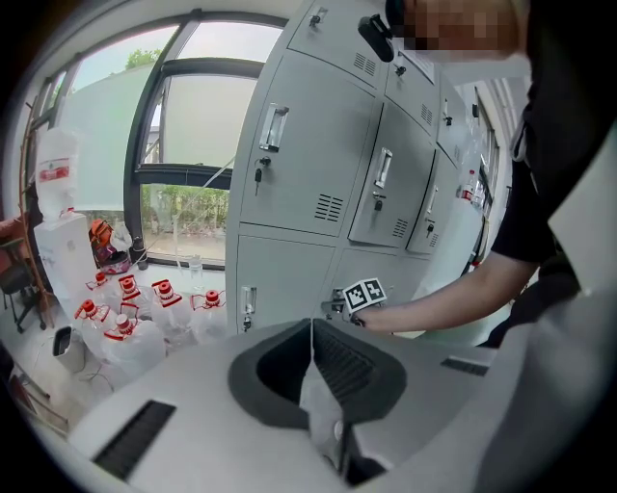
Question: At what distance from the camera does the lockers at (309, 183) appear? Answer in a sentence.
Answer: Relative to the camera, the lockers at (309, 183) sit at a depth of 33.5 centimeters.

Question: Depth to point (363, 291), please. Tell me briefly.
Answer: The image puts point (363, 291) at a depth of 34.6 centimeters.

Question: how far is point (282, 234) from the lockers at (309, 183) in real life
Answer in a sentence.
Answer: The straight-line distance between the lockers at (309, 183) and point (282, 234) is 14.3 centimeters.

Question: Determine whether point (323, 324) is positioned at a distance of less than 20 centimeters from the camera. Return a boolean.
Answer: true

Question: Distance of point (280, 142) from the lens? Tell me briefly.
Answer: Point (280, 142) has a depth from the camera of 28.1 centimeters.

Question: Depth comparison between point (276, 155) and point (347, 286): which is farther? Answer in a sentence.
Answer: Between point (276, 155) and point (347, 286), the more distant from the lens is point (347, 286).

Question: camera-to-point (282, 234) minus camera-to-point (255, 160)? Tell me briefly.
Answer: The range offset of point (282, 234) beyond point (255, 160) is 8.3 centimeters.

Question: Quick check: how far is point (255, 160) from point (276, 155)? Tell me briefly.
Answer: The straight-line distance between point (255, 160) and point (276, 155) is 4.6 centimeters.

